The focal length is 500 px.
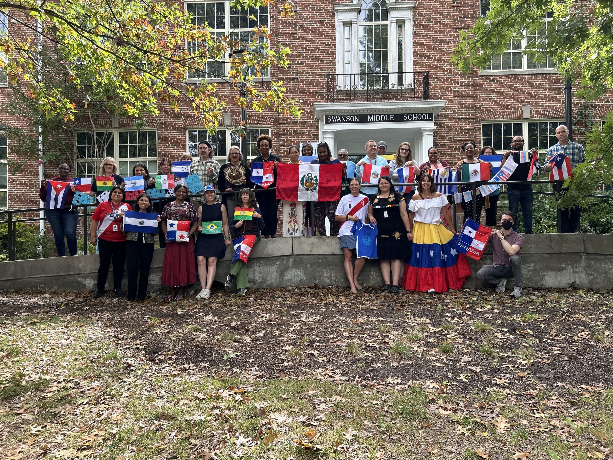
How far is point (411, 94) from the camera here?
1603cm

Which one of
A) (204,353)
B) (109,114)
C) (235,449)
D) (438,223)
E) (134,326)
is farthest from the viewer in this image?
(109,114)

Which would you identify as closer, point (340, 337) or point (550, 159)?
point (340, 337)

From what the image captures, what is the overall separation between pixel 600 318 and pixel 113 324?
701 centimetres

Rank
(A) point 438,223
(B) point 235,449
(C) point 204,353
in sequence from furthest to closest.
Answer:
(A) point 438,223 → (C) point 204,353 → (B) point 235,449

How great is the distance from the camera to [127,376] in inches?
220

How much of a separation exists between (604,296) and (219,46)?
24.1 feet

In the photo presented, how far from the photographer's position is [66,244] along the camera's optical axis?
12.1 m

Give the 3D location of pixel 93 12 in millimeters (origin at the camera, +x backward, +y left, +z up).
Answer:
(-8219, 3501, 3572)

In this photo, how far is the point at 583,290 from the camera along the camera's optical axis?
8.57 m

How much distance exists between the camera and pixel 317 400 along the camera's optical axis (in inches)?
193

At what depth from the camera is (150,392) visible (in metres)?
5.17

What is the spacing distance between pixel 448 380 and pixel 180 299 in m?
5.07

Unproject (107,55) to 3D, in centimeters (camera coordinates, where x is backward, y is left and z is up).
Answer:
(-884, 353, 309)

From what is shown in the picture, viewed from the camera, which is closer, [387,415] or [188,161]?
[387,415]

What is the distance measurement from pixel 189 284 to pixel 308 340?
3552 mm

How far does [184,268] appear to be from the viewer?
28.5 feet

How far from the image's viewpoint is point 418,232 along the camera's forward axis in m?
8.68

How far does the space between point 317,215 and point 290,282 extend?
152 centimetres

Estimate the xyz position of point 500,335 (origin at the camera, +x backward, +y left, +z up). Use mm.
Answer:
(-6422, -2489, -1350)

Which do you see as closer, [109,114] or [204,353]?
[204,353]

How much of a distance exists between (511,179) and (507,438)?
633cm

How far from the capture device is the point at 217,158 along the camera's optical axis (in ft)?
55.4
